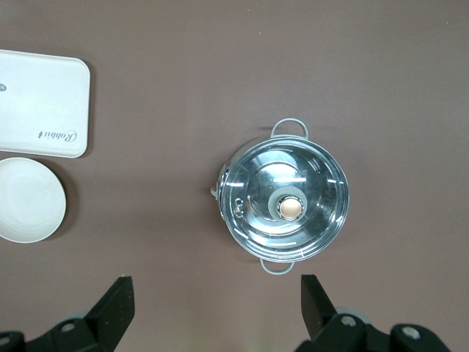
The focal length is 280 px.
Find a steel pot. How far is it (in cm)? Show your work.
Position in the image: (284, 206)
Endpoints: (235, 239), (331, 156)
Size in pixels = sqrt((331 - 235)^2 + (239 - 156)^2) = 127 px
True size ≈ 23.9 cm
Depth = focal length * true size / size in pixels = 280 * 23.9 / 127 = 52.7 cm
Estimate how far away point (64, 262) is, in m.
0.683
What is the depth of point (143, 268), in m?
0.686
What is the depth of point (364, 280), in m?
0.695
